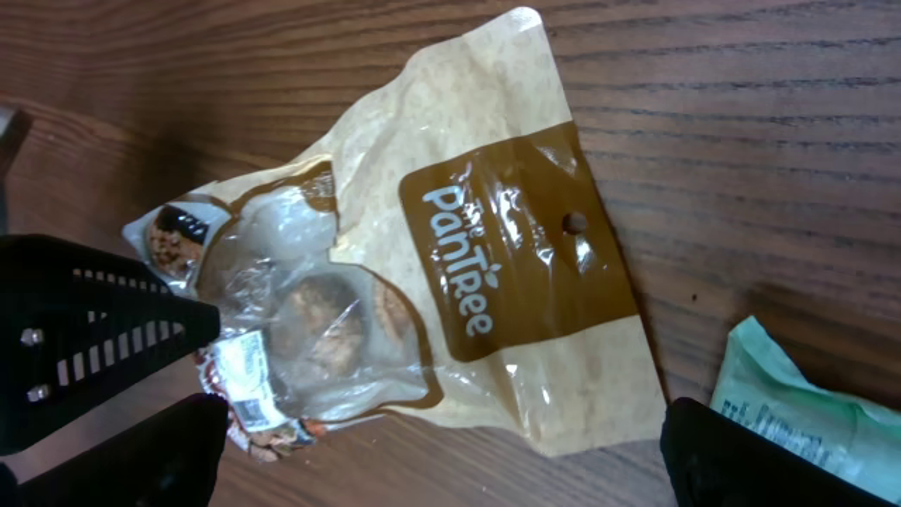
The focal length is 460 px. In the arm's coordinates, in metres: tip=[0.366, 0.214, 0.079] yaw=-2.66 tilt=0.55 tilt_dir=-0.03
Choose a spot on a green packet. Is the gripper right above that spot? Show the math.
Green packet: pixel (827, 424)
Spot straight below the gripper: (550, 317)
Error right in the image ≈ 0.076 m
Error up in the image ≈ -0.012 m
Image right, in the arm's axes = (cos(yaw), sin(yaw)) = (cos(-2.66), sin(-2.66)) = (-0.886, -0.463)
Image up, in the arm's axes = (-sin(yaw), cos(yaw)) = (0.463, -0.886)
Move = error right × image right + error up × image up = 0.076 × (-0.886, -0.463) + (-0.012) × (0.463, -0.886) = (-0.073, -0.025) m
Goal = tip + move = (0.366, 0.214) + (-0.073, -0.025) = (0.293, 0.189) m
Distance to move = √((-0.073)² + (-0.025)²) = 0.077 m
Lined up (within 0.02 m)? 0.077 ≥ 0.02, so no
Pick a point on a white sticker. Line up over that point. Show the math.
White sticker: pixel (240, 354)
Spot straight below the gripper: (550, 317)
Error right in the image ≈ -0.148 m
Error up in the image ≈ -0.038 m
Image right, in the arm's axes = (cos(yaw), sin(yaw)) = (cos(-2.66), sin(-2.66)) = (-0.886, -0.463)
Image up, in the arm's axes = (-sin(yaw), cos(yaw)) = (0.463, -0.886)
Move = error right × image right + error up × image up = -0.148 × (-0.886, -0.463) + (-0.038) × (0.463, -0.886) = (0.114, 0.102) m
Goal = tip + move = (0.366, 0.214) + (0.114, 0.102) = (0.480, 0.316) m
Distance to move = √(0.114² + 0.102²) = 0.153 m
Lined up to begin with (within 0.02 m)? 0.153 ≥ 0.02, so no
